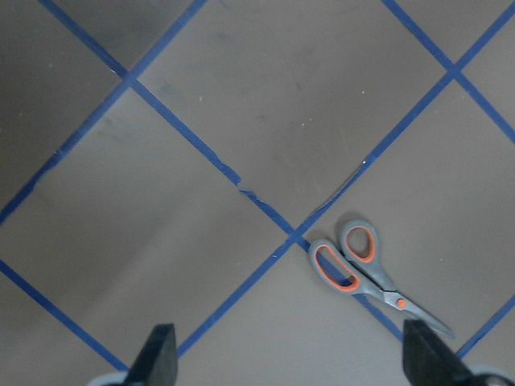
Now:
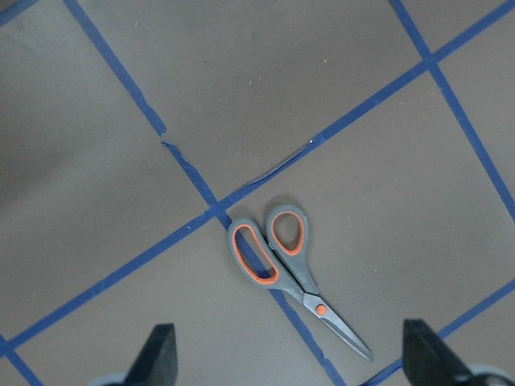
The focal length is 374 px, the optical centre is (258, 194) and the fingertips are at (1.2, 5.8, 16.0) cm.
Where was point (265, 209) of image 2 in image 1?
[336, 228]
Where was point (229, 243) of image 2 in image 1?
[312, 262]
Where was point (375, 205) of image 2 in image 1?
[430, 204]
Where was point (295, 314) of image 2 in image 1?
[379, 311]
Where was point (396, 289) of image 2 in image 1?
[463, 273]
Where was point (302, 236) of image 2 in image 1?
[372, 244]
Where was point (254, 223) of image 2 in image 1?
[329, 241]
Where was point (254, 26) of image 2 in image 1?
[297, 77]
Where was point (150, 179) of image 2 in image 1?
[235, 223]
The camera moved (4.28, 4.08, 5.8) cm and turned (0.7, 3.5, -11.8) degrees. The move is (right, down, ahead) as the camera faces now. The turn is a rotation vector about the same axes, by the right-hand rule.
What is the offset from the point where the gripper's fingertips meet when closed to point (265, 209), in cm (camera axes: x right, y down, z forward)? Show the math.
Same point in image 1: (336, 228)
Lens distortion: small
With the camera's turn undone = (336, 228) rotated by (-0.7, -3.5, 11.8) degrees = (304, 245)
Disparity in x = 304 - 265 = 39 px
Pixels from centre = 304 - 258 = 46 px
Depth = (focal length · move right - pixels from centre · move ahead) / disparity = (374 · 4.28 - 46 · 5.8) / 39 = (1600.72 - 266.8) / 39 = 1333.92 / 39 = 34.2 cm
Right of the camera = (x - centre x) · depth / focal length = (265 - 258) · 34.2 / 374 = 0.6 cm
Down from the camera = (y - centre y) · depth / focal length = (209 - 194) · 34.2 / 374 = 1.4 cm
From the fingertips = (right, down, depth) - fingertips = (0.6, 1.4, 34.2) - (1.2, 5.8, 16.0) = (-0.6, -4.4, 18.2) cm
Between the fingers? no
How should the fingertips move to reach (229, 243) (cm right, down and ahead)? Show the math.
Same point in image 1: (312, 262)
Lens distortion: small
With the camera's turn undone = (312, 262) rotated by (-0.7, -3.5, 11.8) degrees = (274, 274)
Disparity in x = 274 - 229 = 45 px
Pixels from centre = 274 - 258 = 16 px
Depth = (focal length · move right - pixels from centre · move ahead) / disparity = (374 · 4.28 - 16 · 5.8) / 45 = (1600.72 - 92.8) / 45 = 1507.92 / 45 = 33.5 cm
Right of the camera = (x - centre x) · depth / focal length = (229 - 258) · 33.5 / 374 = -2.6 cm
Down from the camera = (y - centre y) · depth / focal length = (243 - 194) · 33.5 / 374 = 4.4 cm
From the fingertips = (right, down, depth) - fingertips = (-2.6, 4.4, 33.5) - (1.2, 5.8, 16.0) = (-3.8, -1.4, 17.5) cm
Between the fingers? no
